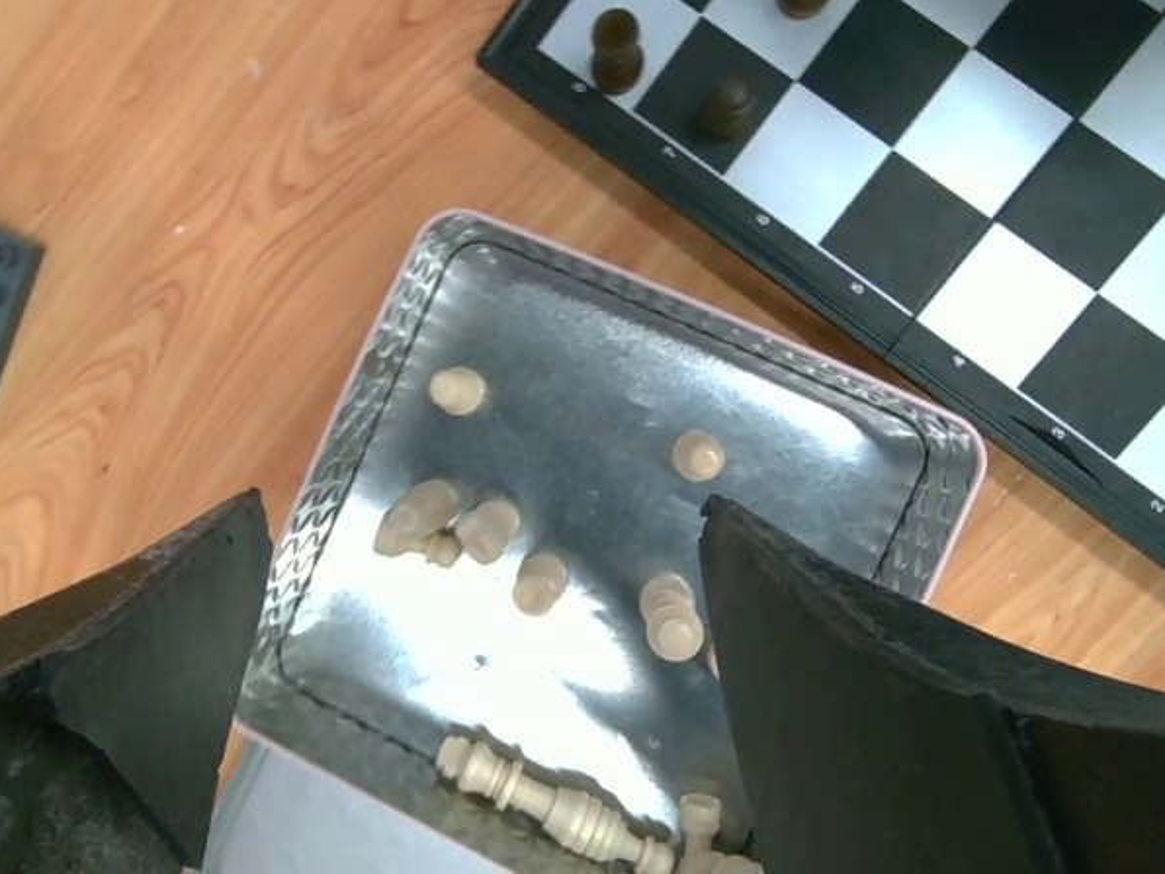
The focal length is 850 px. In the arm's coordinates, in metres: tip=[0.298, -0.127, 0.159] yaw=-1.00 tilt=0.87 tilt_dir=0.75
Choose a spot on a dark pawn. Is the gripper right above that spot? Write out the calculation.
Dark pawn: pixel (618, 53)
Going straight down, the gripper lands at: (567, 451)
Error right in the image ~ 0.017 m
Error up in the image ~ 0.116 m
Image right, in the arm's axes = (cos(yaw), sin(yaw)) = (cos(-1.00), sin(-1.00)) = (0.540, -0.841)
Image up, in the arm's axes = (-sin(yaw), cos(yaw)) = (0.841, 0.540)
Move = error right * image right + error up * image up = 0.017 * (0.540, -0.841) + 0.116 * (0.841, 0.540) = (0.107, 0.048) m
Target = tip + move = (0.298, -0.127) + (0.107, 0.048) = (0.405, -0.079) m
Distance to move = sqrt(0.107**2 + 0.048**2) = 0.117 m
Lined up (within 0.02 m)? 0.117 >= 0.02, so no
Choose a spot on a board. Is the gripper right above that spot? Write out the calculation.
Board: pixel (1009, 174)
Going straight down, the gripper lands at: (567, 451)
Error right in the image ~ 0.131 m
Error up in the image ~ 0.087 m
Image right, in the arm's axes = (cos(yaw), sin(yaw)) = (cos(-1.00), sin(-1.00)) = (0.540, -0.841)
Image up, in the arm's axes = (-sin(yaw), cos(yaw)) = (0.841, 0.540)
Move = error right * image right + error up * image up = 0.131 * (0.540, -0.841) + 0.087 * (0.841, 0.540) = (0.144, -0.063) m
Target = tip + move = (0.298, -0.127) + (0.144, -0.063) = (0.442, -0.190) m
Distance to move = sqrt(0.144**2 + (-0.063)**2) = 0.157 m
Lined up (within 0.02 m)? 0.157 >= 0.02, so no
